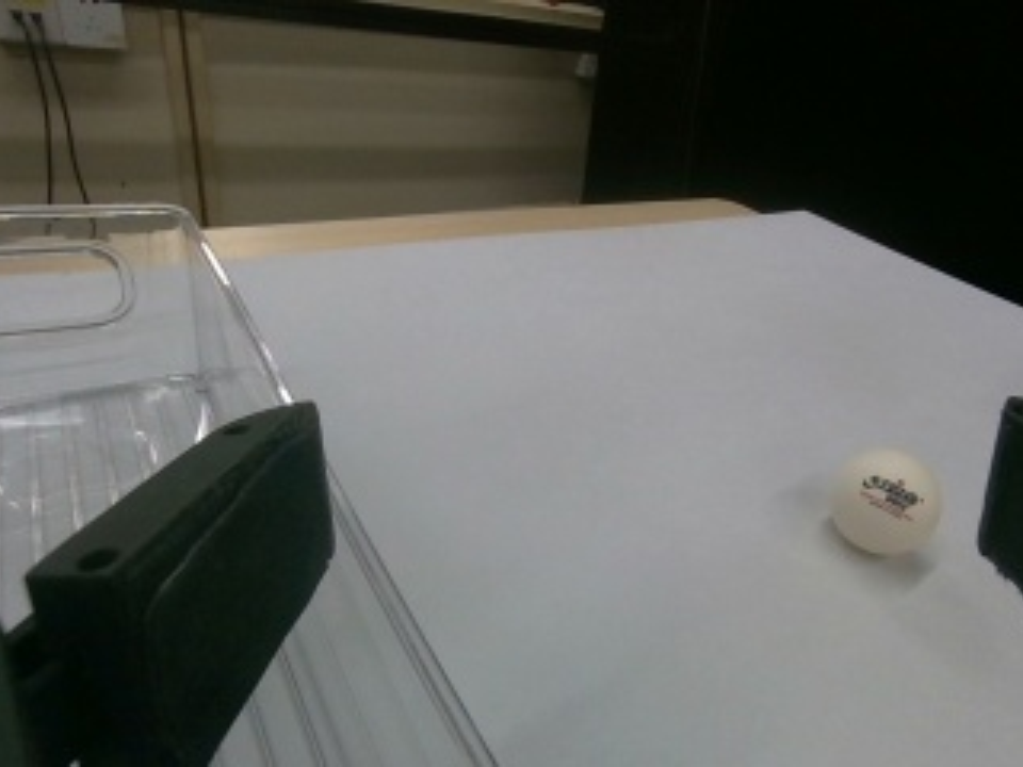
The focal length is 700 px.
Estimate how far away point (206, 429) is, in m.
0.263
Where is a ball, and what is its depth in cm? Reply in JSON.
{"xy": [887, 500], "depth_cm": 24.4}
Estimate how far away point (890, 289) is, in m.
0.533
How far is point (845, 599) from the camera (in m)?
0.247
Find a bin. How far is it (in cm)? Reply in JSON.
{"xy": [71, 420], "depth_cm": 25.4}
